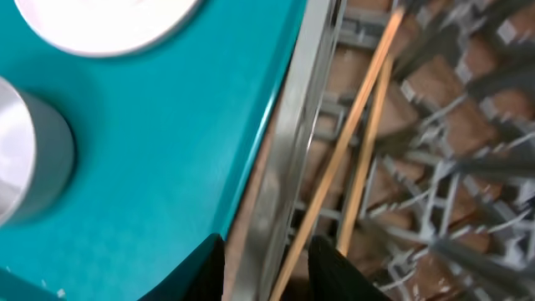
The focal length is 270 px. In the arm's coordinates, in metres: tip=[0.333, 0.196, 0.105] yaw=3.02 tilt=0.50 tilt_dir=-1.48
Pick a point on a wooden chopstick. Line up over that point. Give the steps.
Wooden chopstick: pixel (379, 55)
Spot straight below the gripper: (282, 205)
Gap right in the picture ≈ 0.068 m
Gap up in the picture ≈ 0.105 m
Picture right, in the arm's axes = (cos(yaw), sin(yaw)) = (cos(3.02), sin(3.02)) = (-0.993, 0.121)
Picture up, in the arm's axes = (-sin(yaw), cos(yaw)) = (-0.121, -0.993)
Move = gap right · picture right + gap up · picture up = 0.068 · (-0.993, 0.121) + 0.105 · (-0.121, -0.993) = (-0.080, -0.096) m
Goal = tip + move = (0.333, 0.196) + (-0.080, -0.096) = (0.253, 0.100) m
Distance to move = √((-0.080)² + (-0.096)²) = 0.125 m
Lined up to begin with (within 0.02 m)? 0.125 ≥ 0.02, so no
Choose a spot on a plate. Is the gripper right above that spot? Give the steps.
Plate: pixel (95, 28)
Spot straight below the gripper: (282, 205)
Gap right in the picture ≈ -0.160 m
Gap up in the picture ≈ 0.146 m
Picture right, in the arm's axes = (cos(yaw), sin(yaw)) = (cos(3.02), sin(3.02)) = (-0.993, 0.121)
Picture up, in the arm's axes = (-sin(yaw), cos(yaw)) = (-0.121, -0.993)
Move = gap right · picture right + gap up · picture up = -0.160 · (-0.993, 0.121) + 0.146 · (-0.121, -0.993) = (0.141, -0.164) m
Goal = tip + move = (0.333, 0.196) + (0.141, -0.164) = (0.474, 0.032) m
Distance to move = √(0.141² + (-0.164)²) = 0.216 m
Lined up (within 0.02 m)? 0.216 ≥ 0.02, so no
